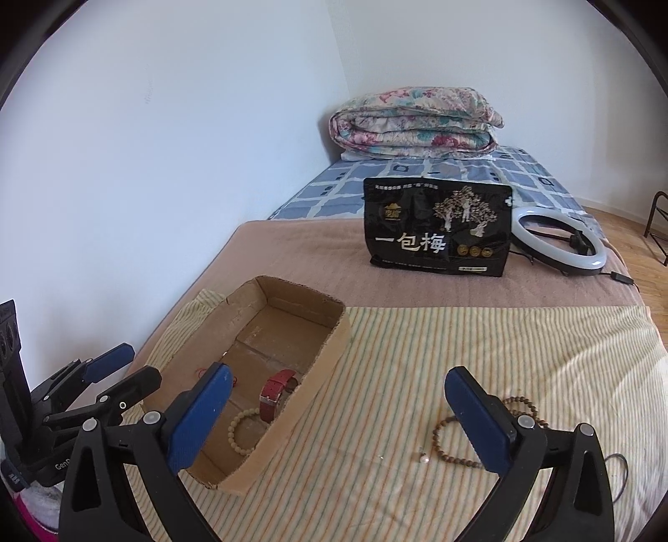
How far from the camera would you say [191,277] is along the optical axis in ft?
1.756

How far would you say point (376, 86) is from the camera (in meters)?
1.132

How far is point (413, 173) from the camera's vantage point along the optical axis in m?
0.811

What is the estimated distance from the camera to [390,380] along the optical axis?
0.281 m

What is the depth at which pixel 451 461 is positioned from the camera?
191mm

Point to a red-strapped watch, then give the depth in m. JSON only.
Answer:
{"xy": [272, 396], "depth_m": 0.232}

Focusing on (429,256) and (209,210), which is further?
(209,210)

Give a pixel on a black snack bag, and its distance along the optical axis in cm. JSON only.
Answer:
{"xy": [439, 229], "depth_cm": 36.6}

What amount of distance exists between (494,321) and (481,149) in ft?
3.010

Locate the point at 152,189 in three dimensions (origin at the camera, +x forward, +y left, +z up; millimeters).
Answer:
(398, 377, 208)

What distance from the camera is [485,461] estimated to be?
0.061 metres

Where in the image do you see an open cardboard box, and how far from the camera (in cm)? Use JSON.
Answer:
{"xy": [292, 417], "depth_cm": 24.3}

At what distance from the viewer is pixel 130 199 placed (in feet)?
1.162

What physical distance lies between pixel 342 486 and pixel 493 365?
216 millimetres

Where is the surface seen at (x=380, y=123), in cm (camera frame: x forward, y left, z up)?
(90.4, -18.6, 69.9)

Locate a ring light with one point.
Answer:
[559,242]

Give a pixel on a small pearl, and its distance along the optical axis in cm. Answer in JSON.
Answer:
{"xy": [425, 459], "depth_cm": 20.0}

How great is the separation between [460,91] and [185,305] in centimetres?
116.7

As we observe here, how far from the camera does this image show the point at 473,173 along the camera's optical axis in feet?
2.477

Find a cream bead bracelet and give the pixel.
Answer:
[242, 429]

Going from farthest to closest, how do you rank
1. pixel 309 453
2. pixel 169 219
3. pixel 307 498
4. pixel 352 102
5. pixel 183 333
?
pixel 352 102 > pixel 169 219 > pixel 183 333 > pixel 309 453 > pixel 307 498

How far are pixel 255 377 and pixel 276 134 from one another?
2.529 feet

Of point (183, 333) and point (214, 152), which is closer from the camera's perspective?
point (183, 333)
